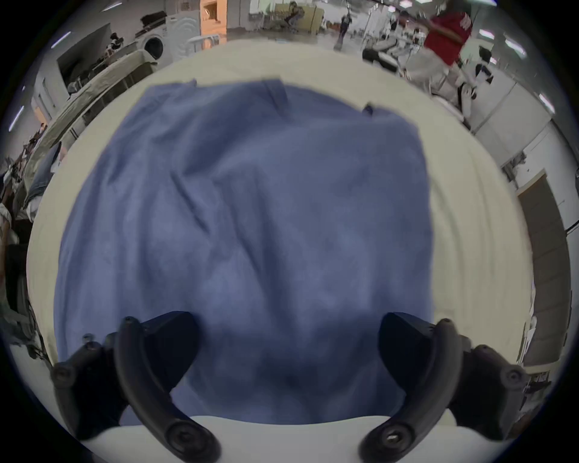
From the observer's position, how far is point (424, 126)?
0.682ft

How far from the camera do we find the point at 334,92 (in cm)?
20.0

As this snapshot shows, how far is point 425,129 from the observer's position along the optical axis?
0.203 meters
